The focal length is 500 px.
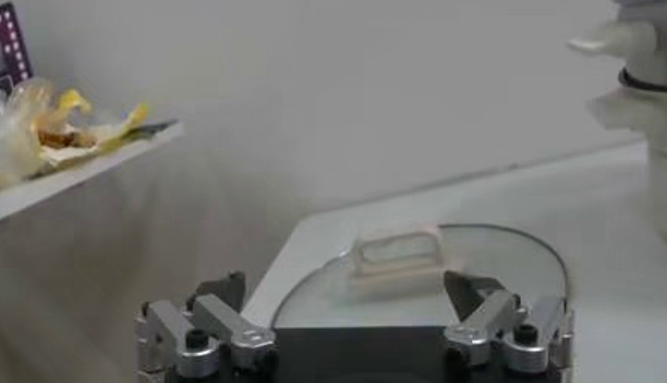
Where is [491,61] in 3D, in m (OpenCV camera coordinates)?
(0.222, -0.185, 0.703)

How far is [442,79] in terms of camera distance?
725 mm

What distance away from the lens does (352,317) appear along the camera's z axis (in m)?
0.493

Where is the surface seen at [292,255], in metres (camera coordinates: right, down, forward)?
(-0.057, 0.087, 0.685)

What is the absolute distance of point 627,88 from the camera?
15.98 inches

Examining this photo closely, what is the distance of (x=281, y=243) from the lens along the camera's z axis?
0.879m

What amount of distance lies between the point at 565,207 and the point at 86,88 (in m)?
0.788

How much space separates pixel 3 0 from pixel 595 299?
1001 millimetres

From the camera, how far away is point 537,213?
58.4cm

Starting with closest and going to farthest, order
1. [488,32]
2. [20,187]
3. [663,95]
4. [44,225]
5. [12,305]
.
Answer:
[663,95], [20,187], [488,32], [44,225], [12,305]

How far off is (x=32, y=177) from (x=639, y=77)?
56.6 cm

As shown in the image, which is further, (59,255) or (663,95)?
(59,255)

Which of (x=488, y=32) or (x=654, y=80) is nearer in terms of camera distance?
(x=654, y=80)

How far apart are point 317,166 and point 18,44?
52.5 cm

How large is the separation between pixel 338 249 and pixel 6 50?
634 millimetres

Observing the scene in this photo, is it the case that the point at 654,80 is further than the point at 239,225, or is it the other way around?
the point at 239,225

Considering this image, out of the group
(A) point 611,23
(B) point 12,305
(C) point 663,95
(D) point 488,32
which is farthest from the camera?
(B) point 12,305

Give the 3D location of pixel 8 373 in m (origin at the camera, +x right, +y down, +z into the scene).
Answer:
(-0.771, 0.430, 1.163)

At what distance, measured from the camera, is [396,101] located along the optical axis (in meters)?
0.751

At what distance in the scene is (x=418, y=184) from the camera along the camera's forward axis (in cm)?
78.6

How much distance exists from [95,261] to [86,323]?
15.8cm

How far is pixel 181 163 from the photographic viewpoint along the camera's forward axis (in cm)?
87.3

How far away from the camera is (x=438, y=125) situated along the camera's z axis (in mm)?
750
